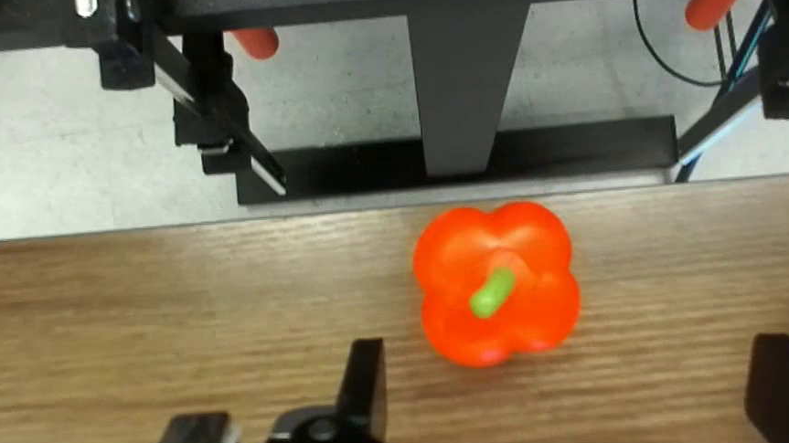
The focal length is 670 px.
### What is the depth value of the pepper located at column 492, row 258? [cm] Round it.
21cm

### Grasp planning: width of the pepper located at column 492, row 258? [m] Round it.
0.05m

